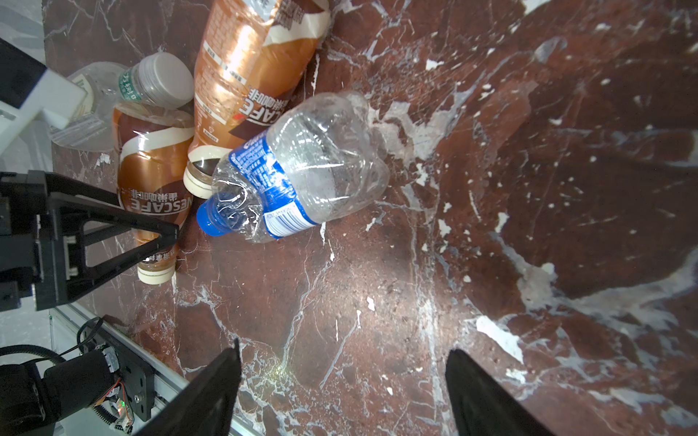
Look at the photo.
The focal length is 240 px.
[request] How much larger is the depth of the straddled coffee bottle at (151,177) than that of the blue-label bottle at (302,166)? Use centimetres.
[reply] 7.3
[request] How much larger is the depth of the grey-capped bottle at (151,83) than that of the free coffee bottle at (245,68)? Use centimetres.
[reply] 7.4
[request] How much larger is the depth of the surface at (344,401) than that of the surface at (489,114)? Use centimetres.
[reply] 5.5
[request] Determine whether the surface at (487,104) is located at a distance greater than 30 centimeters from the camera. True or false?
[reply] False.
[request] What depth would a depth sensor at the camera report for the surface at (497,85)? Use centimetres.
[reply] 12.6
[request] From this vantage point, how far off is the surface at (405,227)? Use centimetres.
[reply] 15.3
